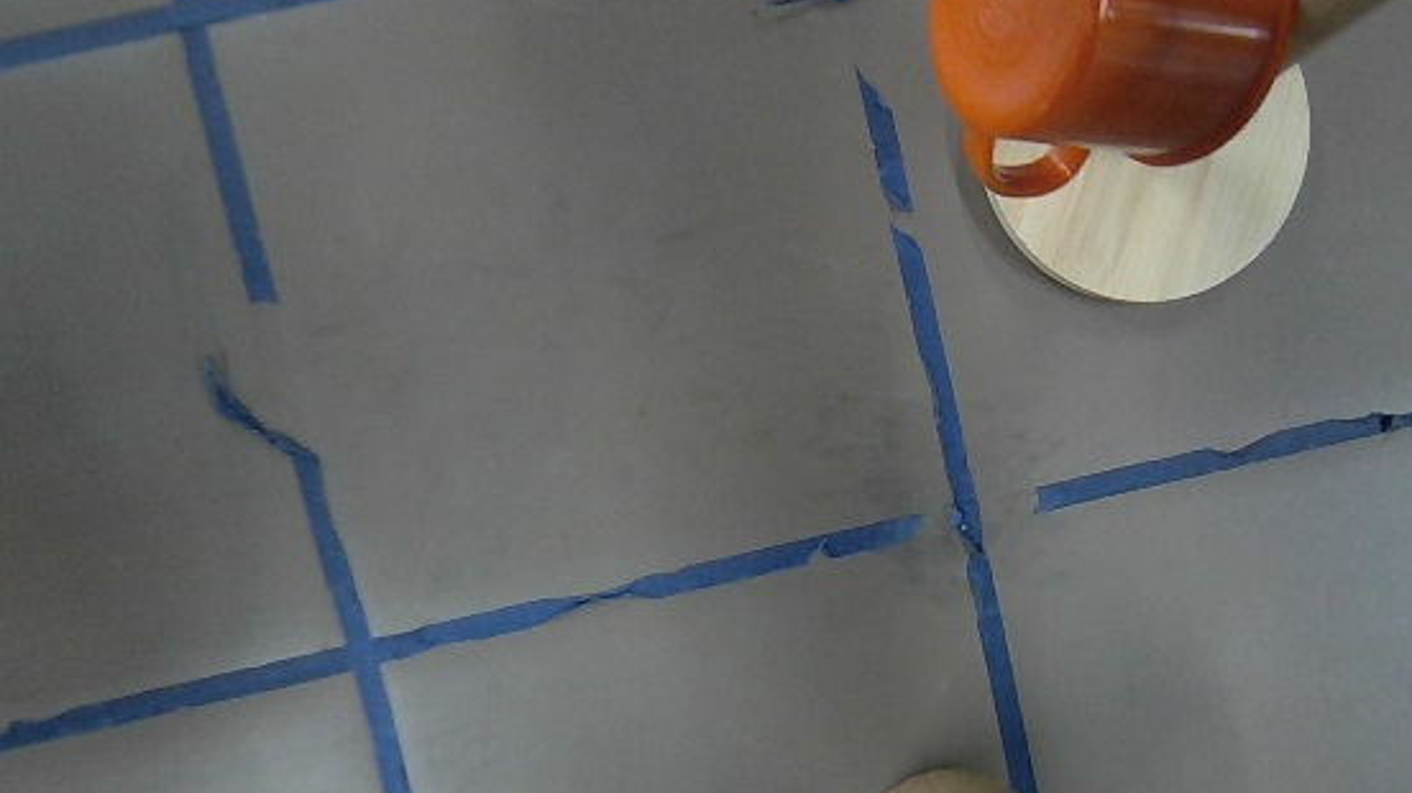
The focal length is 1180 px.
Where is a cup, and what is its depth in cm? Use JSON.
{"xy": [1144, 49], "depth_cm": 29.2}
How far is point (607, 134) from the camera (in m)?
0.437
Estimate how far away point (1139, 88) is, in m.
0.301
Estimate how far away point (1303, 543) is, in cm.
47.4
